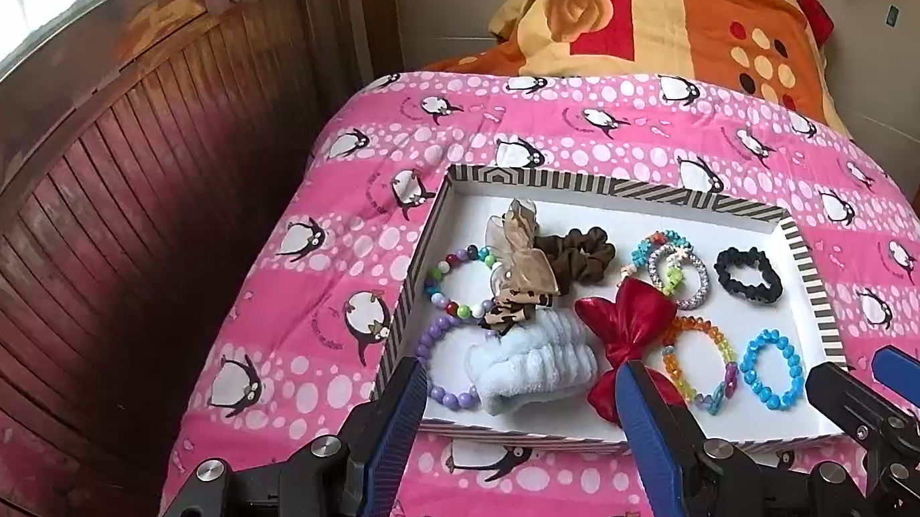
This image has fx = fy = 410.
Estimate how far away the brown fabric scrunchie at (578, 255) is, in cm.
32.6
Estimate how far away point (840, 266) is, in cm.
34.3
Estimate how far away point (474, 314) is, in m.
0.287
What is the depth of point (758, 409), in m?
0.252
